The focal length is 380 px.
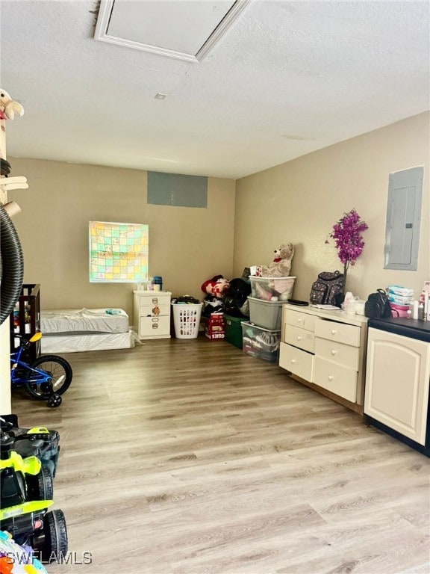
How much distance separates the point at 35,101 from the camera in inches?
123

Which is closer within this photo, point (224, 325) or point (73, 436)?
point (73, 436)

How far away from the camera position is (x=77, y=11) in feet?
6.26

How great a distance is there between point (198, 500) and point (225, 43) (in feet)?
8.17

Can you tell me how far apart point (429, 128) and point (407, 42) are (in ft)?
3.73

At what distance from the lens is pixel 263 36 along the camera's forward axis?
6.86ft

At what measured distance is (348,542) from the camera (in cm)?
175

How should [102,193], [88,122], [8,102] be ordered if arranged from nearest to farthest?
[8,102] < [88,122] < [102,193]

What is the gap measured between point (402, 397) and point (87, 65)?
301cm

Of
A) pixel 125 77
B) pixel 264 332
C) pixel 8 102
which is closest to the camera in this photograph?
pixel 8 102

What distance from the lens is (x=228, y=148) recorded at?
4375 millimetres

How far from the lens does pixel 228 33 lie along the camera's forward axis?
6.70 ft

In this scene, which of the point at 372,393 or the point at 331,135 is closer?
the point at 372,393

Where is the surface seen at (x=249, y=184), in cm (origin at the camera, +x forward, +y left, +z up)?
(592, -53, 157)

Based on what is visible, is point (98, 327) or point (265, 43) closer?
point (265, 43)

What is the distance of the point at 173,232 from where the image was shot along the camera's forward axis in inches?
240

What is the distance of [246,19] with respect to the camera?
1.93 m

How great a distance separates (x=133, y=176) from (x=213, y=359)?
9.96 ft

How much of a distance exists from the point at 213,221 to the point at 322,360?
349 centimetres

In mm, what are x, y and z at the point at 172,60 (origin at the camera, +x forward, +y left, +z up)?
(2365, 264, 1392)

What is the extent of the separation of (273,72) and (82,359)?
3594mm

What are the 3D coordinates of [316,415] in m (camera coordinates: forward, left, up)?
(3.12, -0.83, -1.04)

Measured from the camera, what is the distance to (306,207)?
4512 millimetres
